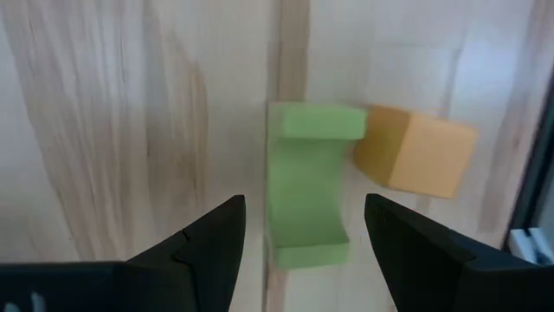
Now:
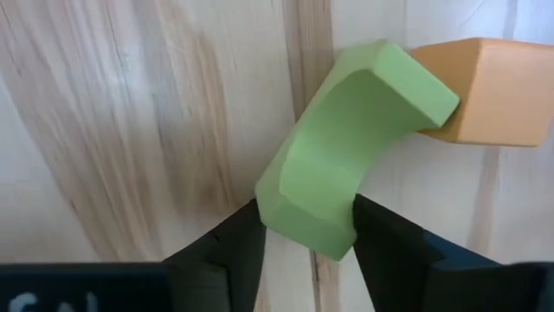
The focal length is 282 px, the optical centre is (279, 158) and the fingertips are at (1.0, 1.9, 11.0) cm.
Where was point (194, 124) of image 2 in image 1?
[179, 143]
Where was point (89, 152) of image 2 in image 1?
[82, 151]
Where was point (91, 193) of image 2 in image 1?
[77, 186]
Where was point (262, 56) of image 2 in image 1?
[245, 97]
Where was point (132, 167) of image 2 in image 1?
[119, 169]
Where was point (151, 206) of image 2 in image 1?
[130, 205]
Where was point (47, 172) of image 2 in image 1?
[40, 160]
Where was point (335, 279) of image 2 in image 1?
[282, 287]
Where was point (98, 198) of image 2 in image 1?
[83, 191]
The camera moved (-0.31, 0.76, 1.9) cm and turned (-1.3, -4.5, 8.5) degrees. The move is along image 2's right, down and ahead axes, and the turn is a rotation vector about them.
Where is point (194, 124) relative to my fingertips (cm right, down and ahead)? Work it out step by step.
Match in image 1: (179, 143)
Lens distortion: small
Without the rotation = (179, 143) rotated by (1.3, 4.5, -8.5) degrees = (202, 150)
Parallax in y = 150 − 124 = 26 px
Pixels from centre = 150 − 158 = -8 px
Depth = (focal length × move down − pixels from centre × move ahead) / parallax = (282 × 0.76 − (-8) × 1.9) / 26 = (214.32 − (-15.2)) / 26 = 229.52 / 26 = 8.8 cm
Right of the camera = (x − centre x) × depth / focal length = (194 − 279) × 8.8 / 282 = -2.7 cm
Down from the camera = (y − centre y) × depth / focal length = (124 − 158) × 8.8 / 282 = -1.1 cm
From the fingertips = (right, down, depth) − fingertips = (-2.7, -1.1, 8.8) − (1.0, 1.9, 11.0) = (-3.7, -3.0, -2.2) cm
Is that point where the fingertips would close? no
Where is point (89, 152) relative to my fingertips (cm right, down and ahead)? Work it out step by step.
Match in image 1: (82, 151)
Lens distortion: small
Without the rotation = (82, 151) rotated by (1.3, 4.5, -8.5) degrees = (114, 171)
Parallax in x = 114 − 89 = 25 px
Pixels from centre = 114 − 279 = -165 px
Depth = (focal length × move right − pixels from centre × move ahead) / parallax = (282 × (-0.31) − (-165) × 1.9) / 25 = (-87.42 − (-313.5)) / 25 = 226.08 / 25 = 9.0 cm
Right of the camera = (x − centre x) × depth / focal length = (89 − 279) × 9.0 / 282 = -6.1 cm
Down from the camera = (y − centre y) × depth / focal length = (152 − 158) × 9.0 / 282 = -0.2 cm
From the fingertips = (right, down, depth) − fingertips = (-6.1, -0.2, 9.0) − (1.0, 1.9, 11.0) = (-7.1, -2.1, -2.0) cm
Is that point where the fingertips would close? no
